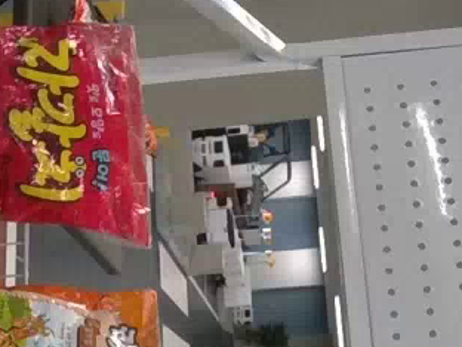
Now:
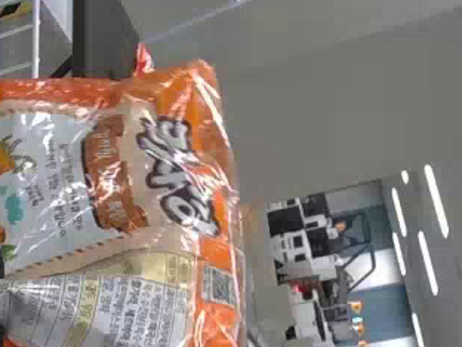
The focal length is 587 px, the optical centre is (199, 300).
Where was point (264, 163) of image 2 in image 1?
[188, 93]
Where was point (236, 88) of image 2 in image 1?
[168, 21]
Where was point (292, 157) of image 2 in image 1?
[215, 91]
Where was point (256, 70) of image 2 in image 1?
[189, 7]
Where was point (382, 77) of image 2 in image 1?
[305, 31]
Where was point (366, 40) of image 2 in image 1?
out of view
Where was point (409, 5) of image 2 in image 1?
out of view
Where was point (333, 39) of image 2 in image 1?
out of view
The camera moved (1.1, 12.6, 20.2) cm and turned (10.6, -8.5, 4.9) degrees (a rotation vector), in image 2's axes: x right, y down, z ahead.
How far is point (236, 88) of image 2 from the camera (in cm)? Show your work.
Same point in image 1: (168, 21)
Lens distortion: small
With the camera's turn undone = (168, 21) rotated by (-10.6, 8.5, -4.9) degrees = (237, 144)
Disparity in y = 144 − 88 = 56 px
Pixels from centre = 144 − 300 = -156 px
Depth = (focal length × move down − pixels from centre × move ahead) ÷ disparity = (587 × 12.6 − (-156) × 20.2) ÷ 56 = (7396.2 − (-3151.2)) ÷ 56 = 10547.4 ÷ 56 = 188.3 cm
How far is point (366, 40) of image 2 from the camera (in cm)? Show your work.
Same point in image 1: out of view, so can't triangulate
Depth by eye ≈ 175.0 cm
